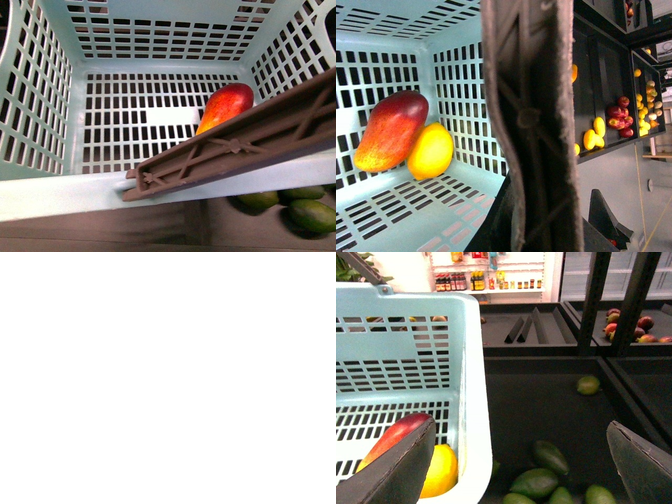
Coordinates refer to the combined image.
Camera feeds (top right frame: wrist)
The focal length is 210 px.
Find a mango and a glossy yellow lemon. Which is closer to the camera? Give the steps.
Mango: pixel (391, 132), depth ~ 24.1 cm
Glossy yellow lemon: pixel (430, 151), depth ~ 29.7 cm
Comparison: 24.1 < 29.7
Closer: mango
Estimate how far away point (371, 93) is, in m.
0.271
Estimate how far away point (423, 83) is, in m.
0.320
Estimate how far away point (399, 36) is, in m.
0.283
